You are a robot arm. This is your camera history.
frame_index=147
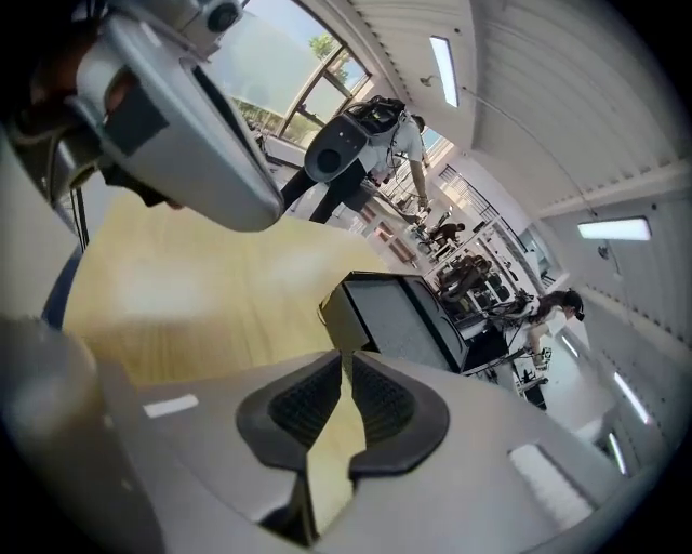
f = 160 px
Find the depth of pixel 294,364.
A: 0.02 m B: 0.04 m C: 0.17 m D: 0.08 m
D
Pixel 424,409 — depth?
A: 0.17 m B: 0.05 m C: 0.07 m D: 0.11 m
B
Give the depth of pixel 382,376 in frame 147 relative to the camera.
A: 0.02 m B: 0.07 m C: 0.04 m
B
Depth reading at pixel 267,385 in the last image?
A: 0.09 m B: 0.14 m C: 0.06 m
C
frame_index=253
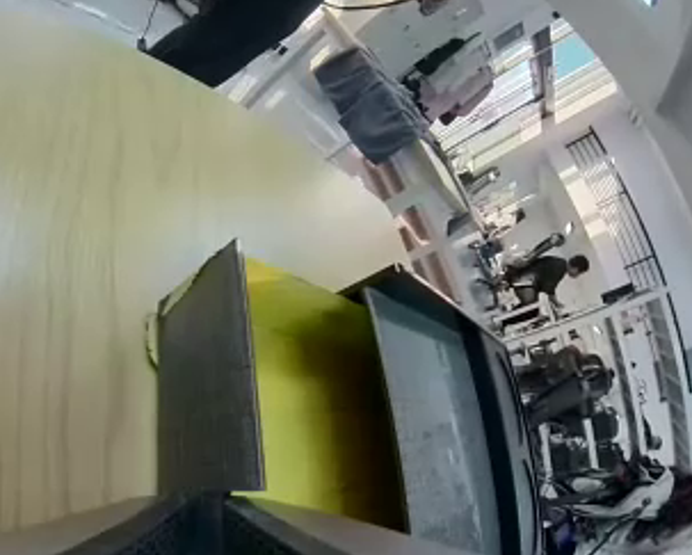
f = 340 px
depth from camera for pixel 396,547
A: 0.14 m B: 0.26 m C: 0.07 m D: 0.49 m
C
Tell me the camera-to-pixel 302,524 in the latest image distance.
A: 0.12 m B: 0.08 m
B
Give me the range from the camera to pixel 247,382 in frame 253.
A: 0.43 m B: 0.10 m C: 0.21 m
B
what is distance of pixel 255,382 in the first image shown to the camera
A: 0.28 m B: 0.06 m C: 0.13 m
B
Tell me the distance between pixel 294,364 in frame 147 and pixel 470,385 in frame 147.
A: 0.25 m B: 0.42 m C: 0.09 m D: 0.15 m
C
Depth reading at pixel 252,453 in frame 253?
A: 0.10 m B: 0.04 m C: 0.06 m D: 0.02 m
A
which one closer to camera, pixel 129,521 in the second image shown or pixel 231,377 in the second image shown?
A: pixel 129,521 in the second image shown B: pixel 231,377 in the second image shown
A
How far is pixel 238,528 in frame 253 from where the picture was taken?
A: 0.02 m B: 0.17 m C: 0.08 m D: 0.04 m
C
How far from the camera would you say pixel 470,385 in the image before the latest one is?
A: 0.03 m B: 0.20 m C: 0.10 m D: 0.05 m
D
